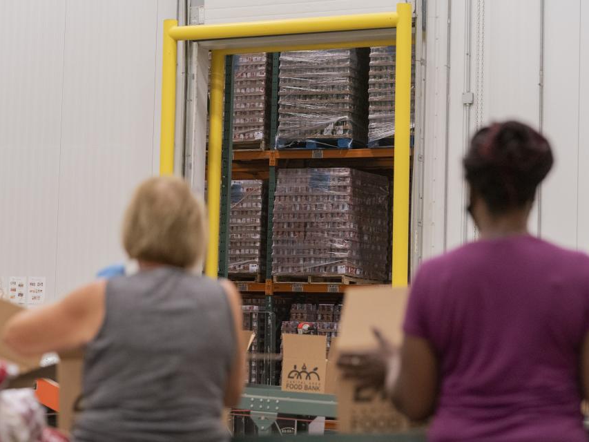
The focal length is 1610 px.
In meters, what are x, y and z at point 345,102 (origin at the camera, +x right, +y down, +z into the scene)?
(0.43, -0.99, 13.43)

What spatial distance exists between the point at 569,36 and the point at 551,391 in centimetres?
639

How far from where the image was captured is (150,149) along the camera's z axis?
10.7 meters

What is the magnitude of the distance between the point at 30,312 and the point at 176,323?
33 cm

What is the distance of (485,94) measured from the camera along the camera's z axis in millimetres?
9591

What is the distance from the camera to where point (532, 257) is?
3.32 meters

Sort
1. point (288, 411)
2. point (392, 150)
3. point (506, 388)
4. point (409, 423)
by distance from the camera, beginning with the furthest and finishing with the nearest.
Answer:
1. point (392, 150)
2. point (288, 411)
3. point (409, 423)
4. point (506, 388)

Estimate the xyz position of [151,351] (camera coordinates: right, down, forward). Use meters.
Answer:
(-0.31, 0.28, 3.45)

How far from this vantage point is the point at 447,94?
9714 millimetres

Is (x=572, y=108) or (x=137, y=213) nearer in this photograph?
(x=137, y=213)

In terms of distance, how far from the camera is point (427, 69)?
9.86 metres

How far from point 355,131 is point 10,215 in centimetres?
357

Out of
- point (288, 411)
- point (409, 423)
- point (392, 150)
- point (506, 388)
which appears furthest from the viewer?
point (392, 150)

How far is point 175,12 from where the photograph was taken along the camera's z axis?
10.7m

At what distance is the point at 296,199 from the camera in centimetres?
1359

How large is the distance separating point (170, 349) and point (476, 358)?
25.8 inches

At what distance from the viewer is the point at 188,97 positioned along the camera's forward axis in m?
10.6

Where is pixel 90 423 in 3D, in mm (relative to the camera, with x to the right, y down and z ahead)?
(-435, 431, 3448)

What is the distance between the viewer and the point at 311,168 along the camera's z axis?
13.7m

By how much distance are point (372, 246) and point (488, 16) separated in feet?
14.1

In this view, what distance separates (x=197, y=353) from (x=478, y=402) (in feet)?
2.08

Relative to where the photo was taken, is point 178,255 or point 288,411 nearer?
point 178,255

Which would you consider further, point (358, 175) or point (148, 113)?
point (358, 175)
